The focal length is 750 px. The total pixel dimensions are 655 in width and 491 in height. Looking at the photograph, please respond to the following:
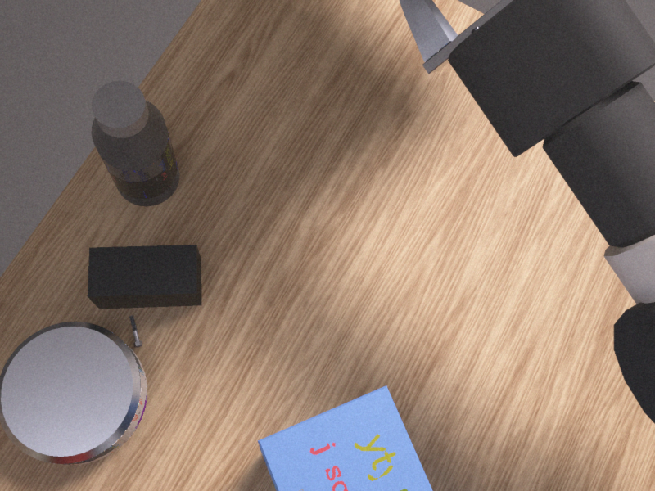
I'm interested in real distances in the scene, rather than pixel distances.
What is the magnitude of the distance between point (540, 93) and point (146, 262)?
0.861ft

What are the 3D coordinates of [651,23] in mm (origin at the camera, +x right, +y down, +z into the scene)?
(607, -417, 1413)

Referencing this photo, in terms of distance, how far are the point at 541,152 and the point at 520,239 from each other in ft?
0.235

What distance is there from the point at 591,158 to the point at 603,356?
0.739 ft

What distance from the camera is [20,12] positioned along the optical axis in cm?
132.2

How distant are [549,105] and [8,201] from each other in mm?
1071

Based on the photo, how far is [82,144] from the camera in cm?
125.7

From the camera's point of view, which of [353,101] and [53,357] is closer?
[53,357]

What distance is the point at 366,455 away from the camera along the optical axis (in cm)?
32.6

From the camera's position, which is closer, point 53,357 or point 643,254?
point 643,254

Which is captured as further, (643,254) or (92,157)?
(92,157)

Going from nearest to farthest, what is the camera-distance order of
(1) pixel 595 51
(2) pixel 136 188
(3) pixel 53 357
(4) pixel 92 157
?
(1) pixel 595 51
(3) pixel 53 357
(2) pixel 136 188
(4) pixel 92 157

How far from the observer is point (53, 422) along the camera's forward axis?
17.51 inches

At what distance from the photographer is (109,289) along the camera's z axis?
18.52 inches

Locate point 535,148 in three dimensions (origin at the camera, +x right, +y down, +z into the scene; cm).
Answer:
(15.4, -7.2, 56.1)

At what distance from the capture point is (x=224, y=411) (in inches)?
19.21

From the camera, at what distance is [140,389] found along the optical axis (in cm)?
45.8

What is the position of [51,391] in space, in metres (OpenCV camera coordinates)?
(-0.164, 0.087, 0.450)

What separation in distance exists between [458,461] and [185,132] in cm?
29.5

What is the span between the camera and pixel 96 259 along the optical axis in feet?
1.559

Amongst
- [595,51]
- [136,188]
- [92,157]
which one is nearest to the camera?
[595,51]

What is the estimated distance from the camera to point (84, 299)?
19.80 inches

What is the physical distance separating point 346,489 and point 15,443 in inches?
8.92
